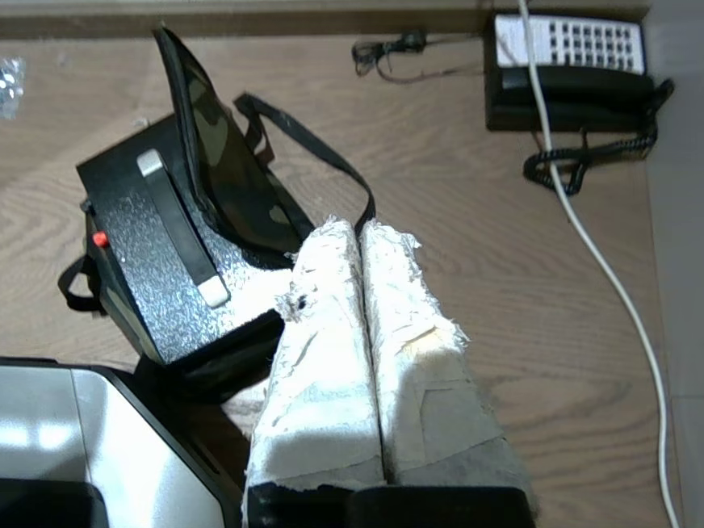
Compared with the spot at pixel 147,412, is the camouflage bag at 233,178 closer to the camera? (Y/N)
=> N
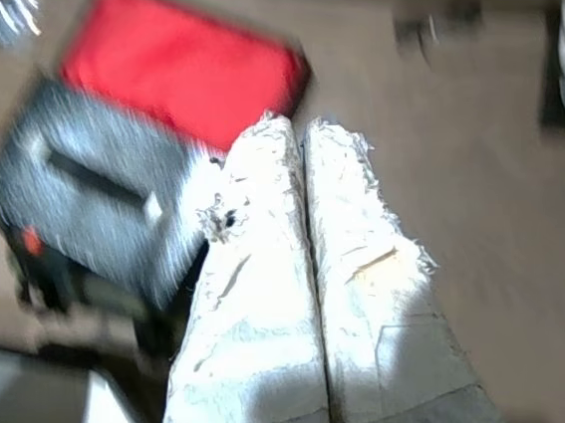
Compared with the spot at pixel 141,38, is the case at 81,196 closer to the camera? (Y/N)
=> Y
